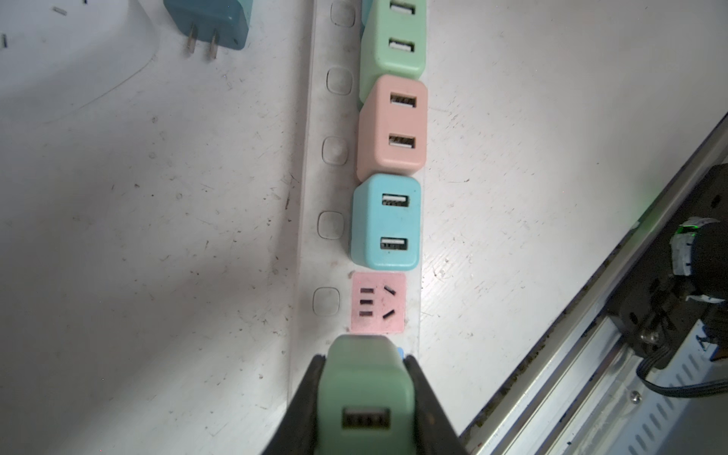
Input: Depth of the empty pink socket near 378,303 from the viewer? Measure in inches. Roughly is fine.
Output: 6 in
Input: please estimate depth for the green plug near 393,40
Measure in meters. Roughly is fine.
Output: 0.12 m
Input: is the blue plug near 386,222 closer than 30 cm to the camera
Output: yes
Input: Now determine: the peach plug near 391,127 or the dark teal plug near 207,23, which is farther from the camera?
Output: the dark teal plug
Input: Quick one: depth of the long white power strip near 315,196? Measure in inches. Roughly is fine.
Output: 6 in
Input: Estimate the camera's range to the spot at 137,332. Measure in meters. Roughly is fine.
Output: 0.16 m
